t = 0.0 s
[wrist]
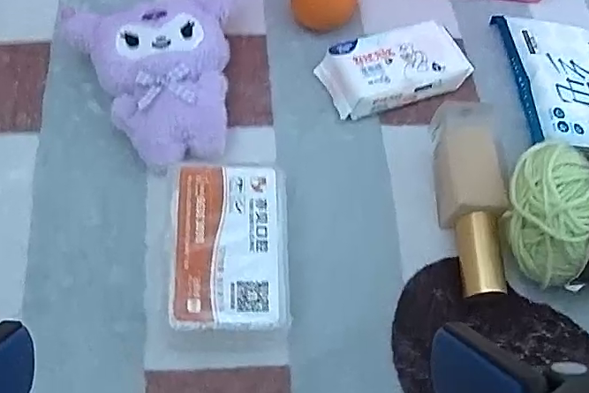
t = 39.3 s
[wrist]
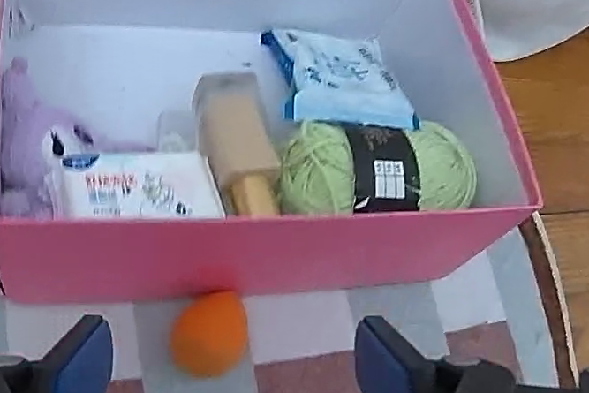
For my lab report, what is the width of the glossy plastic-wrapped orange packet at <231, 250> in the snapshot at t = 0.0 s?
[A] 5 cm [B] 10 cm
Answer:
[A] 5 cm
